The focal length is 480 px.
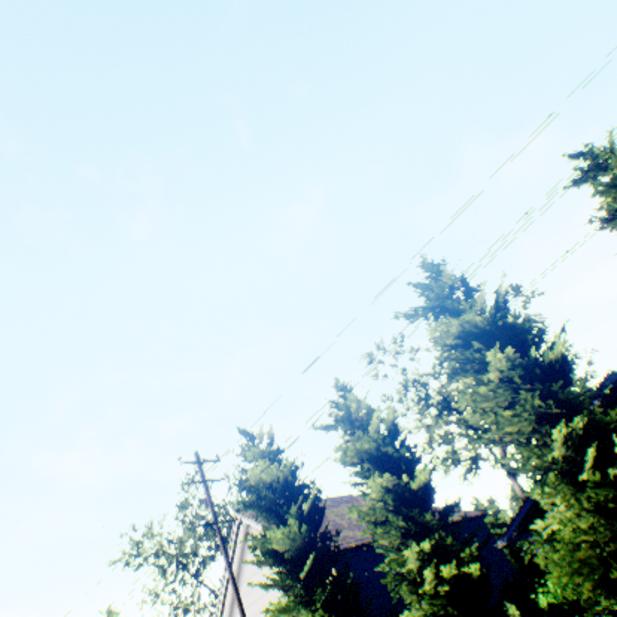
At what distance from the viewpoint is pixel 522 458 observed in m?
13.2

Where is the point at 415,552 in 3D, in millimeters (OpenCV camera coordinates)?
(3074, 7315, 15807)

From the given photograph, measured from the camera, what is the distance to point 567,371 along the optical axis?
14.0 meters

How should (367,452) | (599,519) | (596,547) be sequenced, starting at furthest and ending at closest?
(367,452) > (596,547) > (599,519)

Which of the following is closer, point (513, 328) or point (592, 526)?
point (592, 526)

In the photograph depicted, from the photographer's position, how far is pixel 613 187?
1283cm

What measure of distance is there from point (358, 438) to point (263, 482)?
6.02 m

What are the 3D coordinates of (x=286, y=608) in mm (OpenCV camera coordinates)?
(-934, 10591, 18036)

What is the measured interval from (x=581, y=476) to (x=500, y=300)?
532cm

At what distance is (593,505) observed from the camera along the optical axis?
12.1 m

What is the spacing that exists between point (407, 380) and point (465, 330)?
24133 mm

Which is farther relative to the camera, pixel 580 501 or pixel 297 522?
pixel 297 522

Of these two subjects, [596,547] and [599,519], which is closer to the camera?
[599,519]

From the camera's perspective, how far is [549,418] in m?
13.4

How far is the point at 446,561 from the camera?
613 inches

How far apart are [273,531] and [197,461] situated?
4145mm

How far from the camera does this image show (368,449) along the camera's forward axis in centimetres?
1673

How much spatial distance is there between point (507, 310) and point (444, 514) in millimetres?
6453

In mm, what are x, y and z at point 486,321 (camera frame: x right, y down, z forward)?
(4915, 282, 14429)

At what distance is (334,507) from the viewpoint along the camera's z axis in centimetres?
3234

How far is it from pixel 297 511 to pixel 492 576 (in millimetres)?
17802

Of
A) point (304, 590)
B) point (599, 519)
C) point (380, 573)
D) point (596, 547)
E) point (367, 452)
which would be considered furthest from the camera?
point (380, 573)

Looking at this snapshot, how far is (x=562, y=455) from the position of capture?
1296cm
